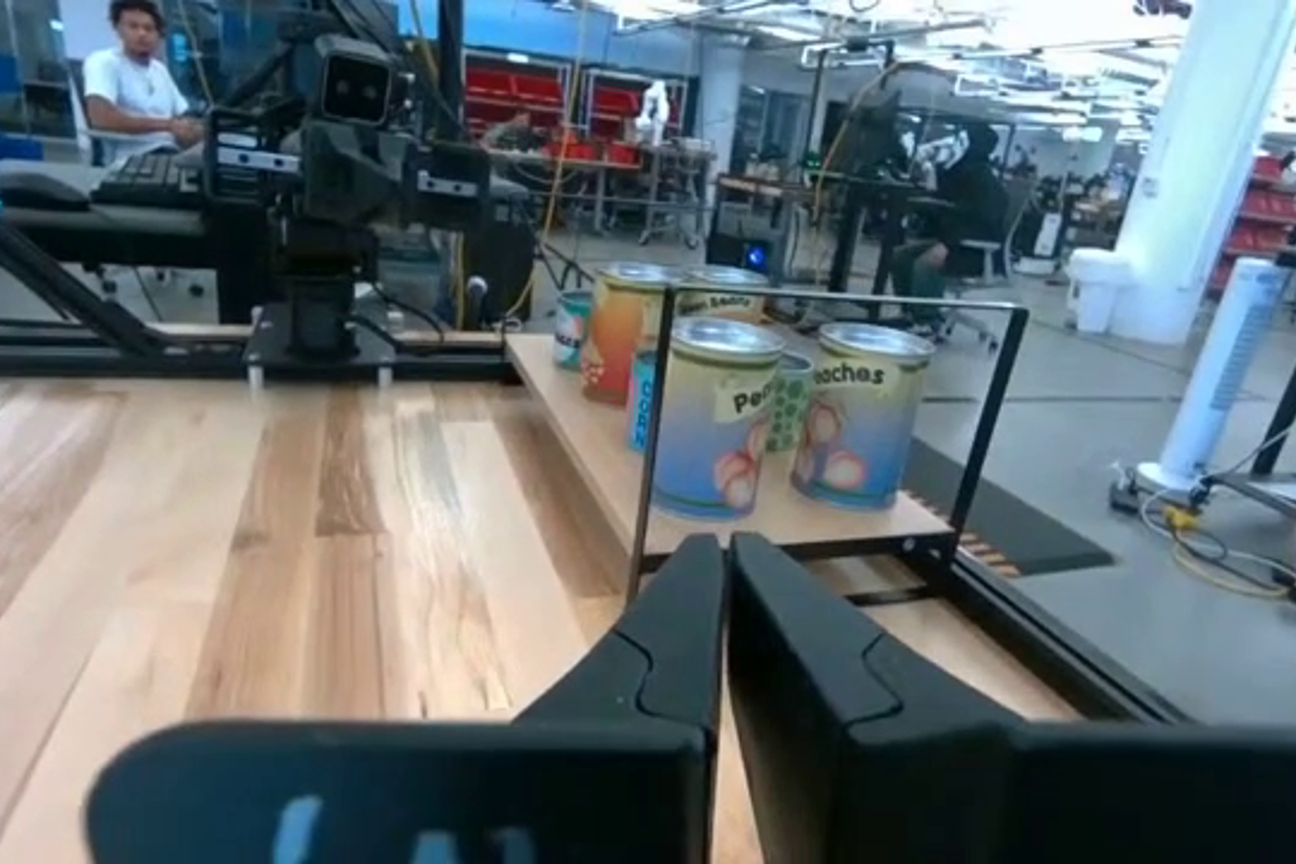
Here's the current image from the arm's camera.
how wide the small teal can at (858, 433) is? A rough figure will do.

Probably around 6 centimetres.

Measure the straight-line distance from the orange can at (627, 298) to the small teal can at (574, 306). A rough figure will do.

roughly 11 centimetres

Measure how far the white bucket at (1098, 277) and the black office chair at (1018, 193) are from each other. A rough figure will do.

The distance is about 64 centimetres.

